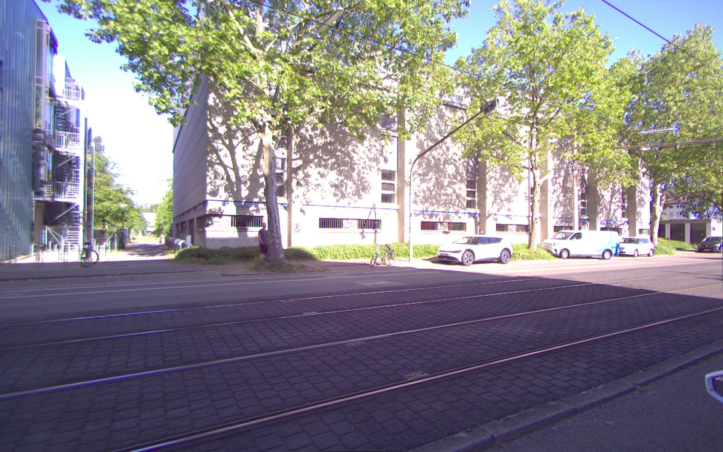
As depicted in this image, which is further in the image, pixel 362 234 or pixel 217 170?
pixel 362 234

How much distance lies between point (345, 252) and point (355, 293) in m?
12.4

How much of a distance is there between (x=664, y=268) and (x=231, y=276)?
1600 cm

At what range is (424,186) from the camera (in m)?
25.5

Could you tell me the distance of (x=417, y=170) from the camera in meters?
25.3

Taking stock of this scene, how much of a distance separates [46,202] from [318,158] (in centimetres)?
2003

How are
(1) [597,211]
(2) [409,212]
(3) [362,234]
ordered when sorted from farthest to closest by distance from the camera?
(1) [597,211]
(3) [362,234]
(2) [409,212]

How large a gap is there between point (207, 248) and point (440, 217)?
1568cm

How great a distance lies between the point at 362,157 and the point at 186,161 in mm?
13285

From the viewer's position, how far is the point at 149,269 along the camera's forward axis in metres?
13.7

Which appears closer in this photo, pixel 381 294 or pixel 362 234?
pixel 381 294

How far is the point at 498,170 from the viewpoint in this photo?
96.5 ft

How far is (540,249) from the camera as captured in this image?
2331 centimetres

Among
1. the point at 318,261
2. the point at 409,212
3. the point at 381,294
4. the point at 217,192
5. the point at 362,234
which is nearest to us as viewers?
the point at 381,294

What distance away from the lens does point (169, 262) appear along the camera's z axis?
53.2 ft

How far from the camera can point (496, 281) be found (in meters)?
10.0

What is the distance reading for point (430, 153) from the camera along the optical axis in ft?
84.6

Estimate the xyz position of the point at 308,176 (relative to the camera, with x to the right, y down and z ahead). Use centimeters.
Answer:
(-321, -285, 2119)

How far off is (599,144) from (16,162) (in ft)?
109

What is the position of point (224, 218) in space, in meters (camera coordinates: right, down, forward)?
(-7.17, -0.52, 19.05)

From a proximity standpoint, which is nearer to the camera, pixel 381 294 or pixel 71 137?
pixel 381 294

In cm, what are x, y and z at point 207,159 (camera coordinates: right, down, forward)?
(-780, -332, 1842)

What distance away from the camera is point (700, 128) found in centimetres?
2711
